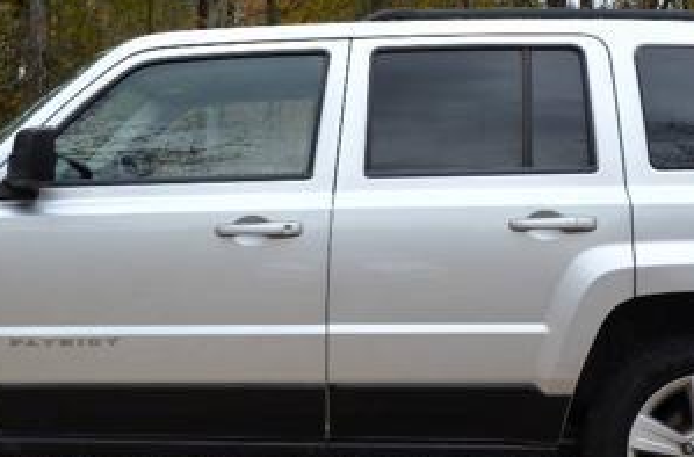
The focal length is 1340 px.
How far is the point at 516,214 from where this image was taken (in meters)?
4.72

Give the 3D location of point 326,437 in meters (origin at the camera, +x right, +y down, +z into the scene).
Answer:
(-0.08, 0.74, 4.84)

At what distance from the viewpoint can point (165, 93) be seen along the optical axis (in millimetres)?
5011

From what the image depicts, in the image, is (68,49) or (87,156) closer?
(87,156)

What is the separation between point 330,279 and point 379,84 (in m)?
0.77

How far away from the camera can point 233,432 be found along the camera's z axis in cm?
485

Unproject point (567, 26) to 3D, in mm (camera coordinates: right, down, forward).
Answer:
(830, -762, 5036)

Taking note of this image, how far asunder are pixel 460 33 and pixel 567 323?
3.78 feet

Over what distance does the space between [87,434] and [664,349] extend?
210cm

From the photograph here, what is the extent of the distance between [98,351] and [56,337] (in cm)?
16

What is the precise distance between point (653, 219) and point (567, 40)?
2.48 feet

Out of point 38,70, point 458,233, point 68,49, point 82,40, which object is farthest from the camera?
point 82,40

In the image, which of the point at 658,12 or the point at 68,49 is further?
the point at 68,49

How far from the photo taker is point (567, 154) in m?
4.86

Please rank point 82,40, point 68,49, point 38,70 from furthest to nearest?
point 82,40 → point 68,49 → point 38,70

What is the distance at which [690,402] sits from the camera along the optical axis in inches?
190

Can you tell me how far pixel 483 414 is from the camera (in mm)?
4803

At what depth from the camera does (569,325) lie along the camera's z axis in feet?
15.5

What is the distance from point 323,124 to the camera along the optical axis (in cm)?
490

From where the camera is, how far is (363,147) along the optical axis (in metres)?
4.86

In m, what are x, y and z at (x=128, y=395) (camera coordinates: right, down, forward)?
(-0.78, 0.60, 4.81)

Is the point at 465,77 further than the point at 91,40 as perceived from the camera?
No

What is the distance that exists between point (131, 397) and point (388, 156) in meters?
1.27
